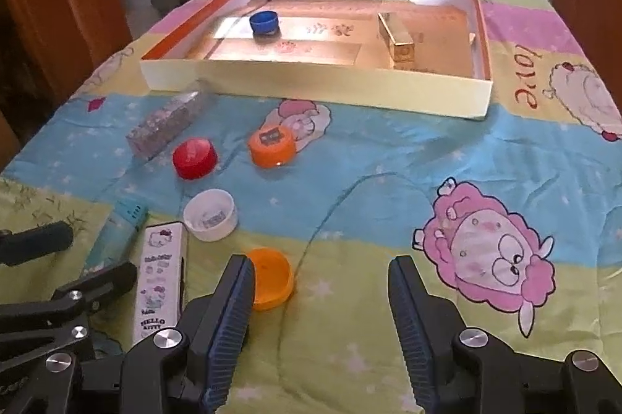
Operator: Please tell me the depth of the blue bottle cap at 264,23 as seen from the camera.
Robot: Estimated at 14.5 inches.
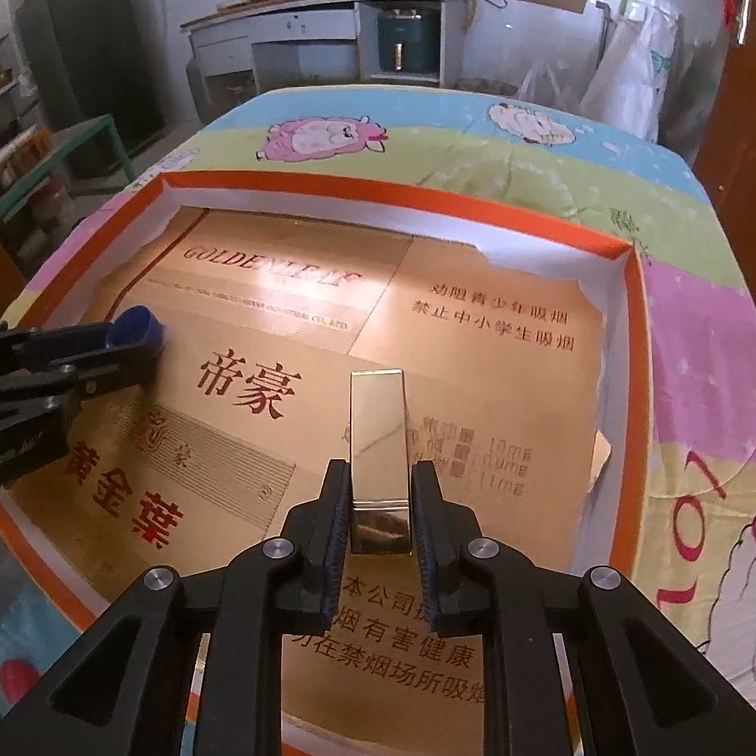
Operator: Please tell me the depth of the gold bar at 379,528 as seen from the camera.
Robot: Estimated at 4.3 inches.
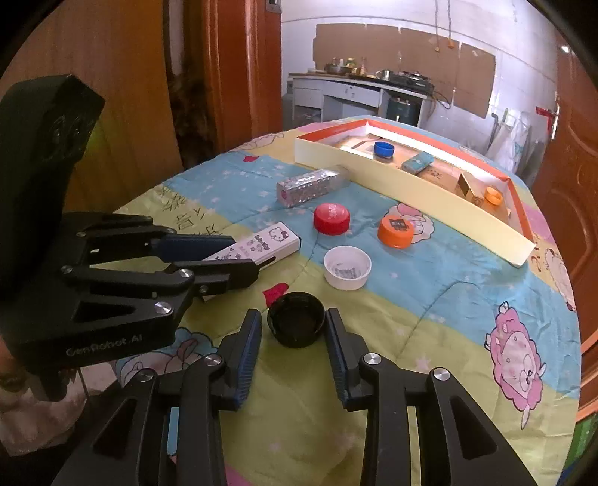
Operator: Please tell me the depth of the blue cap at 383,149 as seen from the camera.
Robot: Estimated at 11.2 inches.
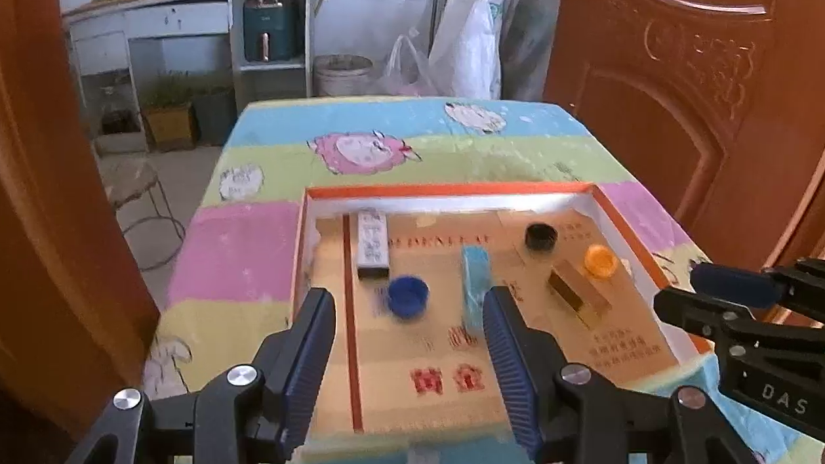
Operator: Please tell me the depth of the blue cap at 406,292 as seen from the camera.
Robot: Estimated at 11.3 inches.
